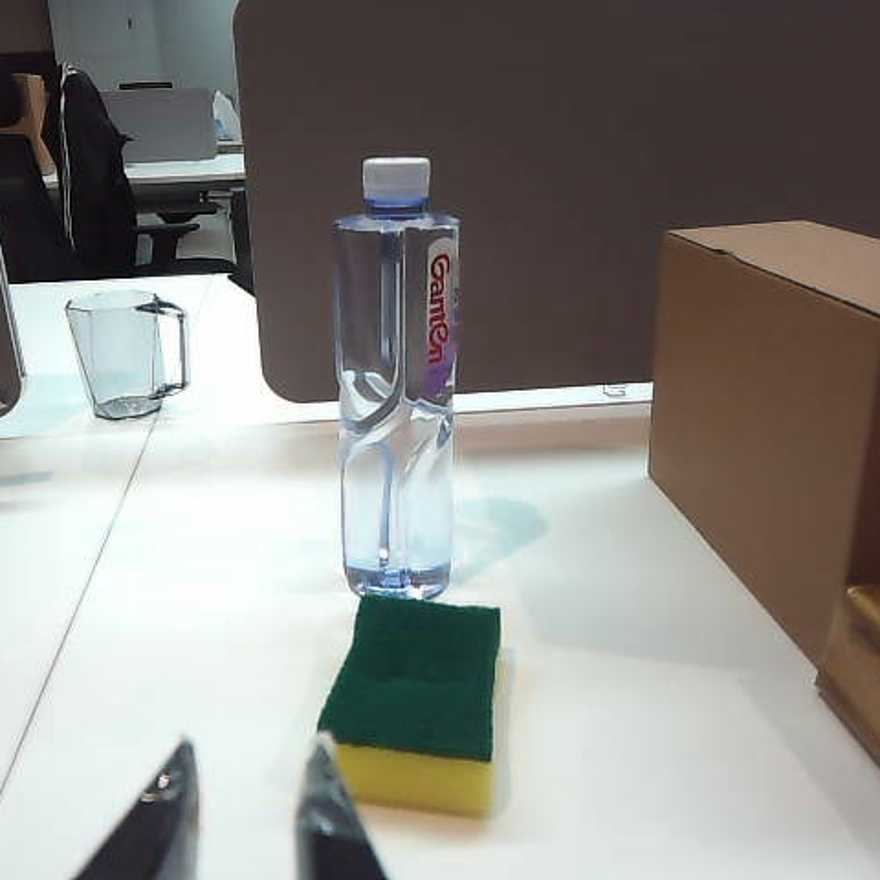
Suppose you drive the end effector forward by 40 cm. Would you still come up short of the bottle?

no

Give the lateral move that would center the gripper on the sponge.

Best guess: 4.3 cm right.

What's the depth to the box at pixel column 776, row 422?

It's roughly 41.5 cm from the lens.

tcp to the sponge along the approach axis, how far

Close to 18.5 cm.

The bottle sits on which side of the fingers, left or right?

Right.

How far is the box displaced sideways from the gripper fingers?

22.6 cm right, roughly.

